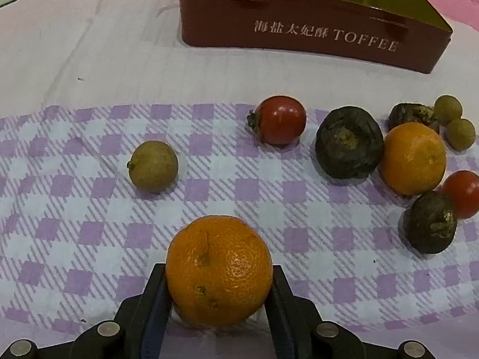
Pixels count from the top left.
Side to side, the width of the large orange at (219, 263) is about 1.5 in.
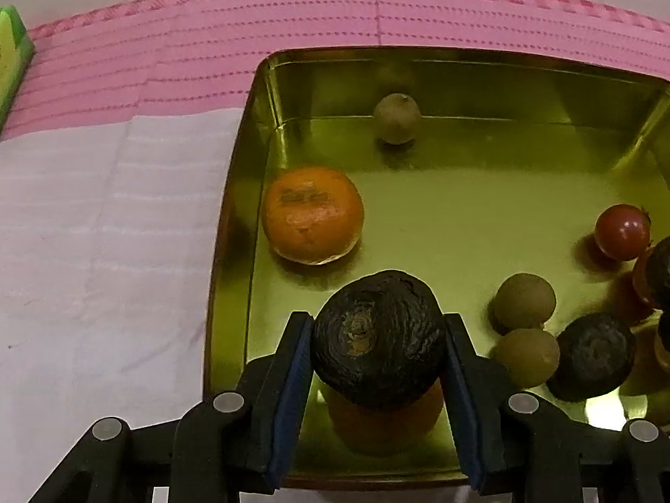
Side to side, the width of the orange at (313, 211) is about 1.6 in.
